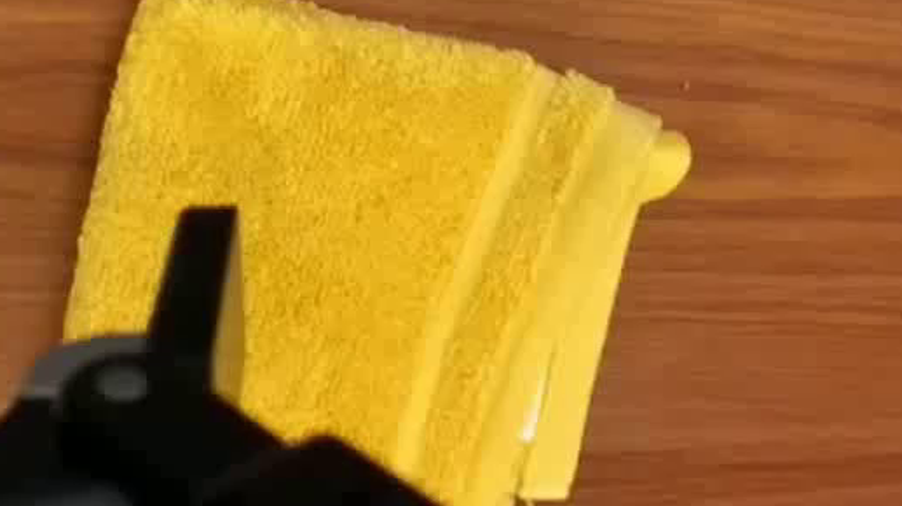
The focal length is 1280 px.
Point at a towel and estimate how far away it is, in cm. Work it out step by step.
Location: (335, 206)
Edge pixels: (100, 141), (607, 329)
Apparent size = √((607 - 100)² + (329 - 141)²) = 541 px
Real size ≈ 18.0 cm
Depth = focal length · real size / apparent size = 1280 · 18.0 / 541 = 42.6 cm
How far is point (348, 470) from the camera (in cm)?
9.5
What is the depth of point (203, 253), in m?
0.143
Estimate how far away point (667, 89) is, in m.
0.437
